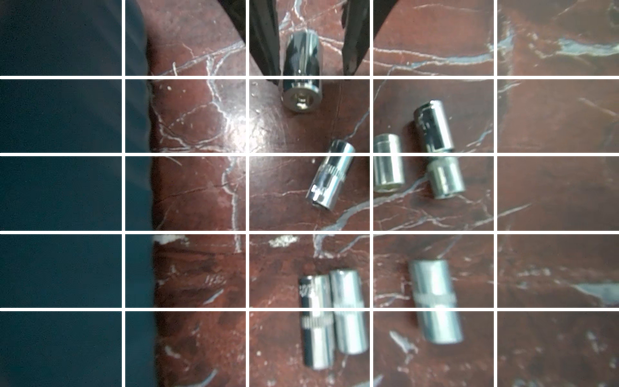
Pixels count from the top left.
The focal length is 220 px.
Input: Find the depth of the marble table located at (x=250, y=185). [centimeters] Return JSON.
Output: {"estimate_cm": 9.5}
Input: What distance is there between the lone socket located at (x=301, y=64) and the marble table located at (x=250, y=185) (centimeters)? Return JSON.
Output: {"estimate_cm": 5.1}
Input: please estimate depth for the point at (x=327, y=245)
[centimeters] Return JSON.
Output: {"estimate_cm": 8.7}
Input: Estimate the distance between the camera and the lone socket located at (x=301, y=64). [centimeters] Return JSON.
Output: {"estimate_cm": 8.7}
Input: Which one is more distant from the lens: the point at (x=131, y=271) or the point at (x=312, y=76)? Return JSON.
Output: {"estimate": "point at (x=312, y=76)"}
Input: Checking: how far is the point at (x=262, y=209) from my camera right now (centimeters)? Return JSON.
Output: {"estimate_cm": 9.2}
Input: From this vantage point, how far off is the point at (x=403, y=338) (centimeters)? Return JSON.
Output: {"estimate_cm": 7.9}
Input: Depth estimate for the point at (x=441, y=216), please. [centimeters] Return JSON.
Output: {"estimate_cm": 8.8}
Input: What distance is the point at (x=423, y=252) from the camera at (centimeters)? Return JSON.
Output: {"estimate_cm": 8.5}
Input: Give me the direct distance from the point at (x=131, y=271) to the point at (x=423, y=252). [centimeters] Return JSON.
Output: {"estimate_cm": 10.1}
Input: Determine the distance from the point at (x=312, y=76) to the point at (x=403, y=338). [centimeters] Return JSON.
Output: {"estimate_cm": 9.9}
